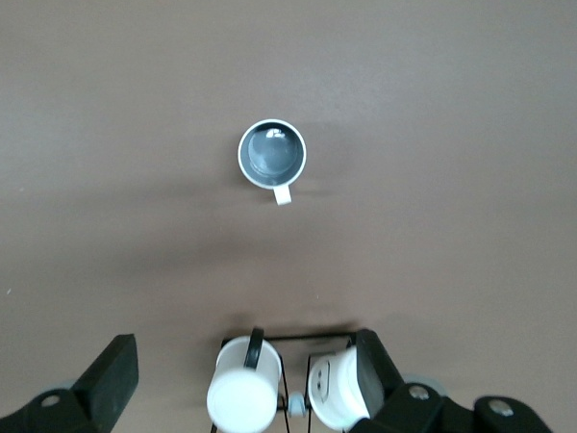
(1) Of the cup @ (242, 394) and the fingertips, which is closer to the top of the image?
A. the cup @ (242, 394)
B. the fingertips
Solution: B
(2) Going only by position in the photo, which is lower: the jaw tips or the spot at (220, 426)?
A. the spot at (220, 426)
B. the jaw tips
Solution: A
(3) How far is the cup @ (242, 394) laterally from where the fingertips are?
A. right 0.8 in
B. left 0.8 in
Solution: B
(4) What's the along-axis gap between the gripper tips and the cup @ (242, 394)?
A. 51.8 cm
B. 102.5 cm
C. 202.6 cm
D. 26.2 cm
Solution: D
